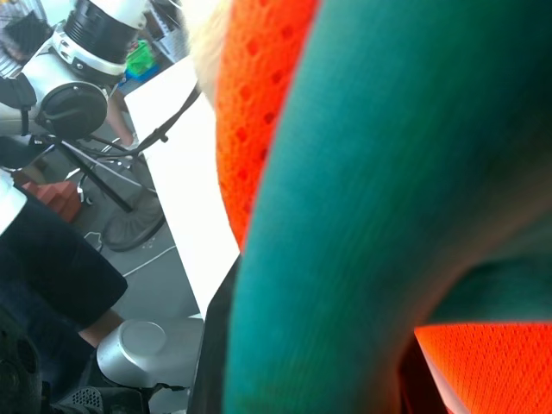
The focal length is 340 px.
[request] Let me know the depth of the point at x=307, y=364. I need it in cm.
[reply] 6.1 cm
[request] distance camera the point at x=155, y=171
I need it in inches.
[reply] 17.6 in
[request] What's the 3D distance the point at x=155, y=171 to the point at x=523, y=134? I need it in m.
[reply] 0.440 m
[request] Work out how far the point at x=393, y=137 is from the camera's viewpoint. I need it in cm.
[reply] 5.2 cm
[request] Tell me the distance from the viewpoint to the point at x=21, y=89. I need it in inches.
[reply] 11.5 in
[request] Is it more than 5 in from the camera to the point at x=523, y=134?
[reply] no
